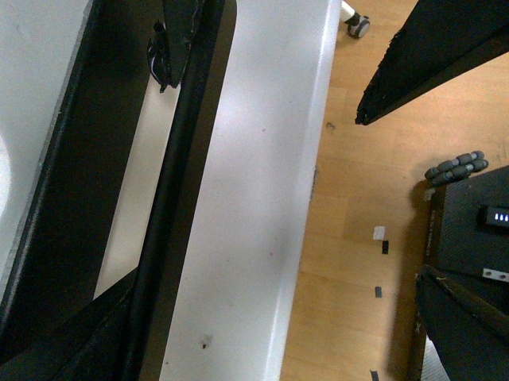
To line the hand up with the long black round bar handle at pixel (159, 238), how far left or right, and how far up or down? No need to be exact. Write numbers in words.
left by three centimetres / up by two centimetres
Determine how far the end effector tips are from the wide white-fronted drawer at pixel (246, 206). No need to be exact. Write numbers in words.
fifteen centimetres
